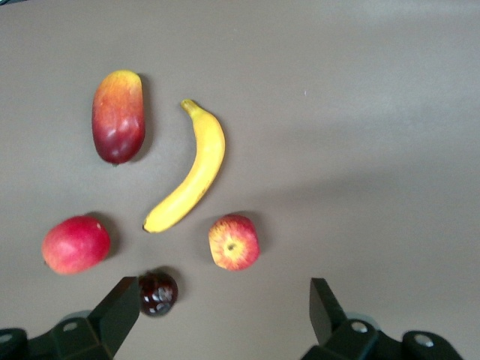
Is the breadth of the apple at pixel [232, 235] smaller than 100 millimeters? yes
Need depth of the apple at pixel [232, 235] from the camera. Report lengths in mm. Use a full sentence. Along the camera's viewing axis, the apple at pixel [232, 235] is 367 millimeters out.
